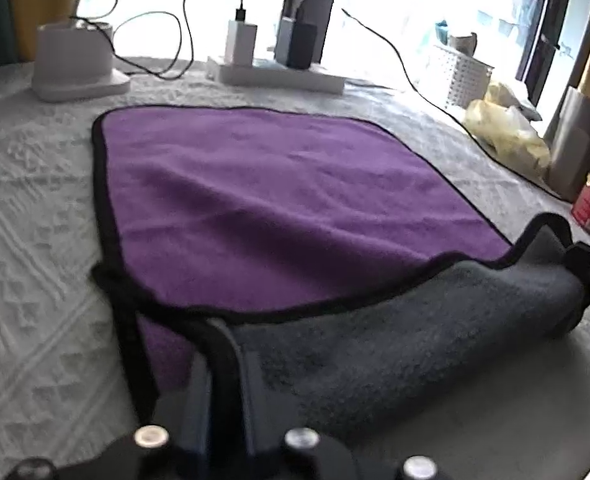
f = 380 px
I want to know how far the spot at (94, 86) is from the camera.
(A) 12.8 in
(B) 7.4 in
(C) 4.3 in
A
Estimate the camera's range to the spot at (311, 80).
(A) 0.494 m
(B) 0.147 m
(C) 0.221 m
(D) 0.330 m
A
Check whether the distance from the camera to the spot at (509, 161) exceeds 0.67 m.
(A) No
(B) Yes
A
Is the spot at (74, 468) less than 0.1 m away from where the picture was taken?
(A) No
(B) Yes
B
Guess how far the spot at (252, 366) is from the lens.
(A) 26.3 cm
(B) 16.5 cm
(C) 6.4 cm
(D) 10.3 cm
D
